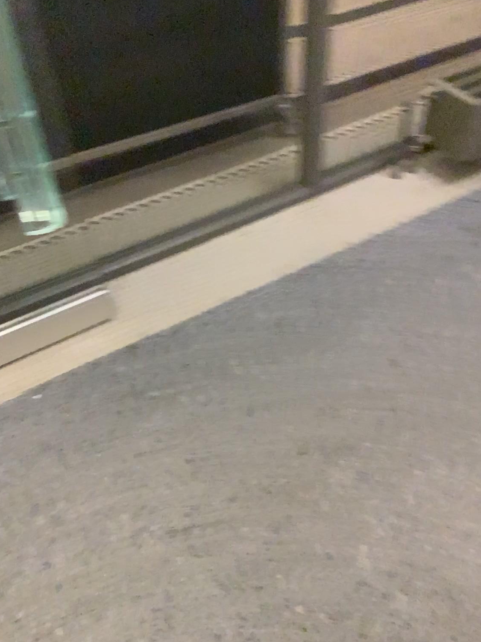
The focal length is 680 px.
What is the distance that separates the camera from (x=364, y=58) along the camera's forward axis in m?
2.95

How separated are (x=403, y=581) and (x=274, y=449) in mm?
391

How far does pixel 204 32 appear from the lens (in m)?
2.06

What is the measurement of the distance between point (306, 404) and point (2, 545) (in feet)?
2.42

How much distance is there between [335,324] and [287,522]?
0.59 metres

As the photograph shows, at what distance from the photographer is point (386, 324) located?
181 centimetres

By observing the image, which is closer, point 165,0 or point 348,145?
point 165,0

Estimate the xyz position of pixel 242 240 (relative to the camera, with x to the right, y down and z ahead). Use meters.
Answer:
(0.01, -0.25, 2.09)

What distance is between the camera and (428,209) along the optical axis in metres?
2.16

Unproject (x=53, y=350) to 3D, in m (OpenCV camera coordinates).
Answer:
(-0.49, 0.08, 1.79)

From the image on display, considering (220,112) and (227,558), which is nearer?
(227,558)

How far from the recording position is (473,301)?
1859mm

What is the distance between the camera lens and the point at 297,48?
2.24m

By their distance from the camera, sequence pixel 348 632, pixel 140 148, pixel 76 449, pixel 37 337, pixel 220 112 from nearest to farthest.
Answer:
pixel 348 632, pixel 76 449, pixel 37 337, pixel 220 112, pixel 140 148

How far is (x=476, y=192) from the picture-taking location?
2210 millimetres

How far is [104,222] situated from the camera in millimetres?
2213

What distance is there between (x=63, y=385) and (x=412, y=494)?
0.87 m

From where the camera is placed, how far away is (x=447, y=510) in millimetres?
1439

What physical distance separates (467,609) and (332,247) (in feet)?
3.56

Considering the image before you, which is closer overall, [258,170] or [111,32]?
[111,32]

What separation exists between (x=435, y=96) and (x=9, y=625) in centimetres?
220

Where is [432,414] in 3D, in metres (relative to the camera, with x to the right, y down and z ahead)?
(0.45, 0.22, 1.61)

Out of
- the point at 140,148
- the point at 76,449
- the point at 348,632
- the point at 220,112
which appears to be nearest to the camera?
the point at 348,632
